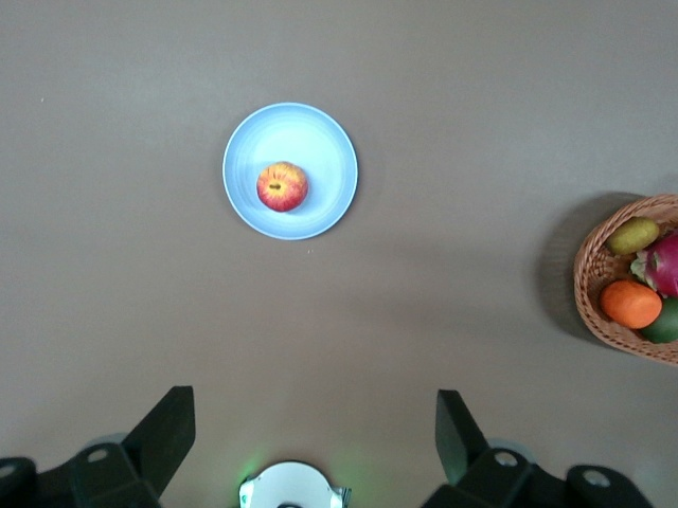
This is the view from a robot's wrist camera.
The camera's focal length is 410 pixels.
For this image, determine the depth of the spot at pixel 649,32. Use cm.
59.6
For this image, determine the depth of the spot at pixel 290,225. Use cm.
63.2
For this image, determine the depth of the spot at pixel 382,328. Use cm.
68.7
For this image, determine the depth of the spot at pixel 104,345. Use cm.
68.7
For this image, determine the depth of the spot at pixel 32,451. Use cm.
72.8
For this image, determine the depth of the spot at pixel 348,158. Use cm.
60.9
